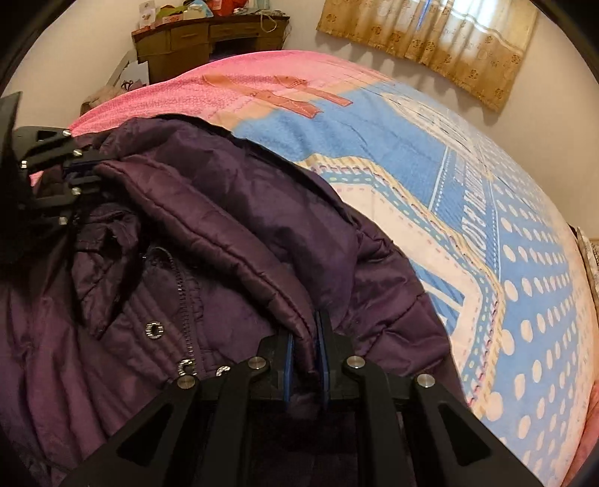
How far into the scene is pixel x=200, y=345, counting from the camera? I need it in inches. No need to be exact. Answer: 5 inches, roughly.
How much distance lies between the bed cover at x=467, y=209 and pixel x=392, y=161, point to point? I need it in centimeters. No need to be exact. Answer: Roughly 13 centimeters.
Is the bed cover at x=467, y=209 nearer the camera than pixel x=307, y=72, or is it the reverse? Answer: Should be the bed cover at x=467, y=209.
